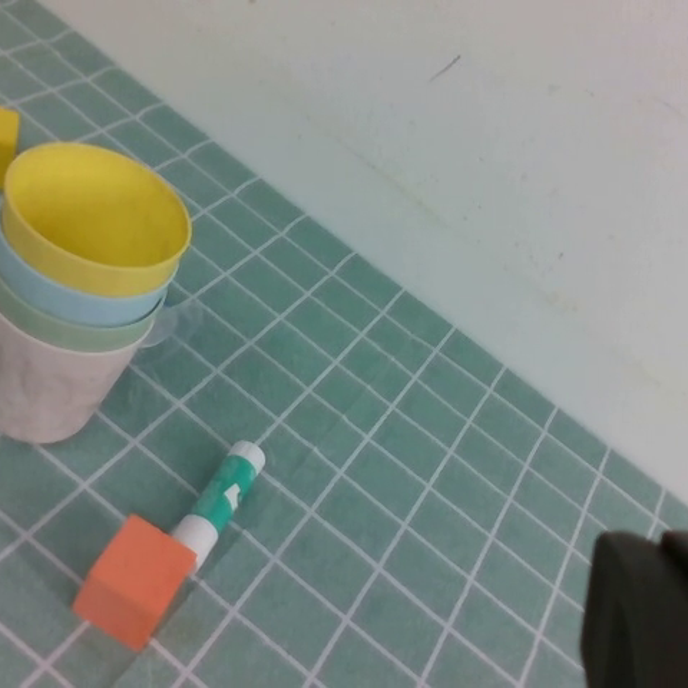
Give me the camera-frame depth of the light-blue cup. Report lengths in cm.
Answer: 34.3 cm
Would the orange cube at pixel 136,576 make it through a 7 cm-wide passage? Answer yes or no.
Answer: yes
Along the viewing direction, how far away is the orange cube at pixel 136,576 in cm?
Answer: 36.7 cm
